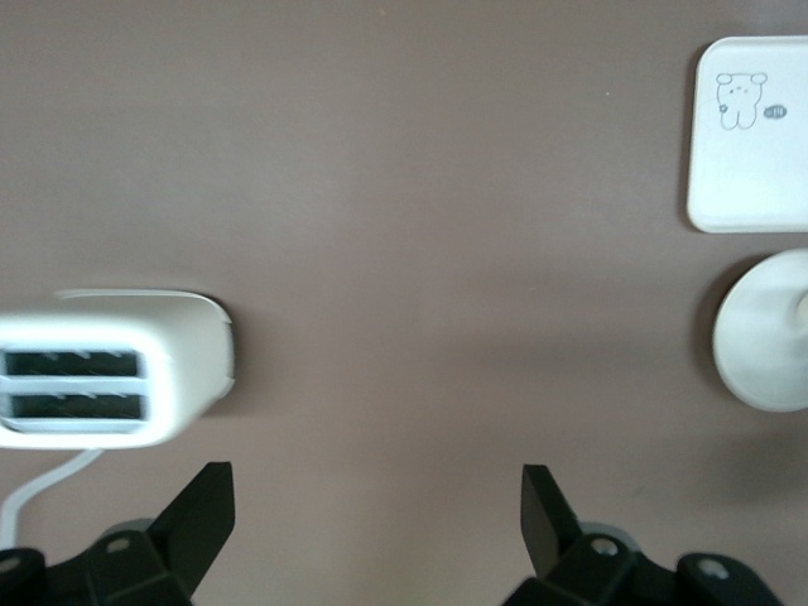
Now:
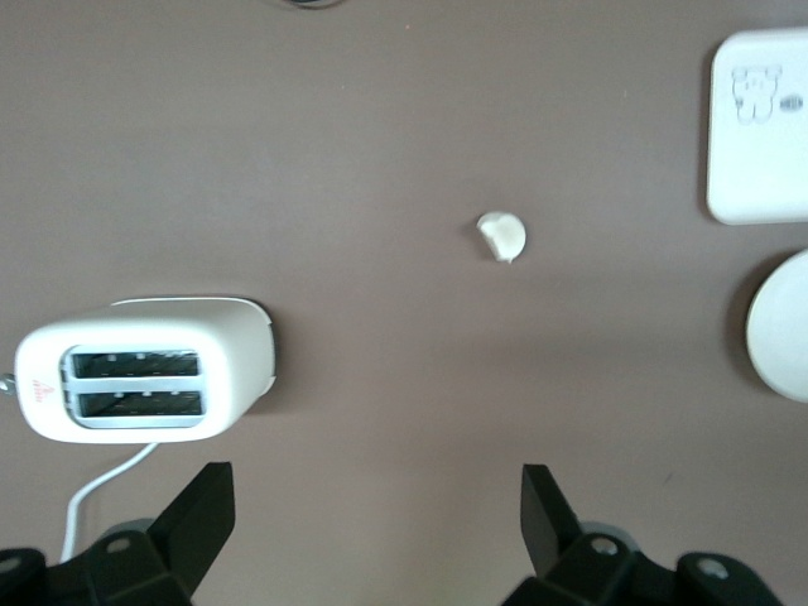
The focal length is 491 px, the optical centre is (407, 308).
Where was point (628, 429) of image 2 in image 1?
[599, 440]
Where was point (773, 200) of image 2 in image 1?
[753, 209]
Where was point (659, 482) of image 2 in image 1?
[629, 495]
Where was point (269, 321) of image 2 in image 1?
[228, 319]
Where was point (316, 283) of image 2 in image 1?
[279, 280]
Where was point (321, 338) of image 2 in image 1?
[283, 339]
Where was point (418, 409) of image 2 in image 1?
[384, 415]
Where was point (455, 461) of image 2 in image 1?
[421, 470]
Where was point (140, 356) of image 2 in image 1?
[85, 356]
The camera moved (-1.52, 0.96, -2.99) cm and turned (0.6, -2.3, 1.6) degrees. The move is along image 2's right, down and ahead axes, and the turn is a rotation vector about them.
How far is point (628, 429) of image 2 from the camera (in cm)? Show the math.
In image 1: (599, 440)
Lens distortion: small
Corrected for the turn = (599, 440) rotated by (-0.6, 2.3, -1.6) degrees = (626, 442)
Parallax in y = 442 − 429 = 13 px
Pixels from centre = 442 − 308 = 134 px
Depth = (focal length × move down − pixels from centre × move ahead) ÷ parallax = (491 × 0.96 − 134 × (-2.99)) ÷ 13 = (471.36 − (-400.66)) ÷ 13 = 872.02 ÷ 13 = 67.1 cm
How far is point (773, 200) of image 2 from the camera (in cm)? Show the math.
In image 1: (753, 209)
Lens distortion: small
Corrected for the turn = (753, 209) rotated by (-0.6, 2.3, -1.6) degrees = (780, 201)
Parallax in x = 780 − 773 = 7 px, too small to triangulate
Estimated depth ≈ 61.1 cm
